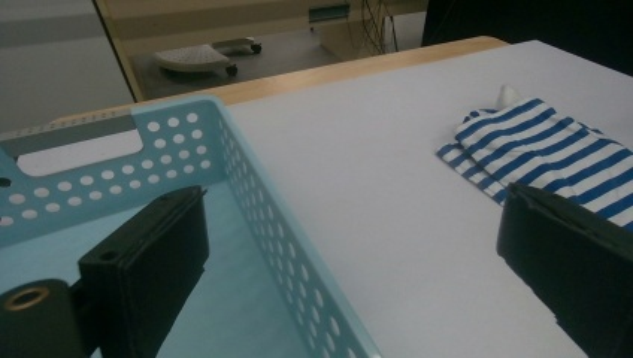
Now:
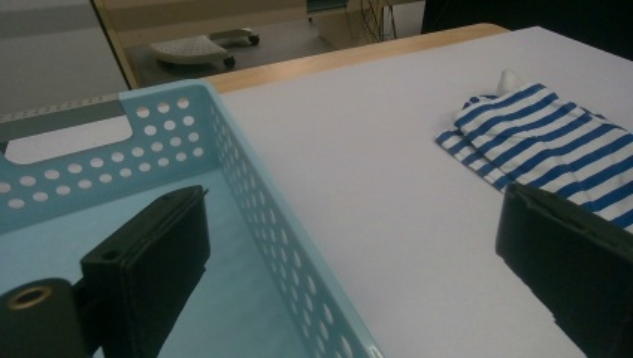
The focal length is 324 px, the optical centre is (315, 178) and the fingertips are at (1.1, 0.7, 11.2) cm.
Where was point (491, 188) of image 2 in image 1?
[490, 201]
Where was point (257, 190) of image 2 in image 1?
[265, 203]
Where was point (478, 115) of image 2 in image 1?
[478, 129]
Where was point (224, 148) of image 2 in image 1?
[232, 161]
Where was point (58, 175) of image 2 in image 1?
[71, 186]
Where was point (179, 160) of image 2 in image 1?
[187, 172]
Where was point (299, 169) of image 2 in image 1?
[302, 180]
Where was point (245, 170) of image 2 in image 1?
[253, 184]
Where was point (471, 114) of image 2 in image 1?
[471, 127]
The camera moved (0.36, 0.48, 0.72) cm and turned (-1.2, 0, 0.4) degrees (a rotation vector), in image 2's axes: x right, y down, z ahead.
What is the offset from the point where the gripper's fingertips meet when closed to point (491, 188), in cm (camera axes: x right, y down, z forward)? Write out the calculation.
In image 1: (490, 201)
Lens distortion: small
Without the rotation = (490, 201) rotated by (1.2, 0, -0.4) degrees = (490, 193)
Disparity in y = 193 - 188 = 5 px, too small to triangulate
Depth ≈ 28.5 cm
Right of the camera = (x - centre x) * depth / focal length = (491 - 315) * 28.5 / 324 = 15.5 cm
Down from the camera = (y - centre y) * depth / focal length = (188 - 178) * 28.5 / 324 = 0.9 cm
Offset = (right, down, depth) - fingertips = (15.5, 0.9, 28.5) - (1.1, 0.7, 11.2) = (14.4, 0.2, 17.3) cm
Between the fingers? no
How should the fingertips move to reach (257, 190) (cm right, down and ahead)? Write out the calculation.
In image 1: (265, 203)
Lens distortion: small
Without the rotation = (265, 203) rotated by (1.2, 0, -0.4) degrees = (265, 197)
Disparity in x = 265 - 257 = 8 px, too small to triangulate
Depth ≈ 18.7 cm
Right of the camera = (x - centre x) * depth / focal length = (257 - 315) * 18.7 / 324 = -3.3 cm
Down from the camera = (y - centre y) * depth / focal length = (190 - 178) * 18.7 / 324 = 0.7 cm
Offset = (right, down, depth) - fingertips = (-3.3, 0.7, 18.7) - (1.1, 0.7, 11.2) = (-4.4, 0.0, 7.5) cm
Between the fingers? no
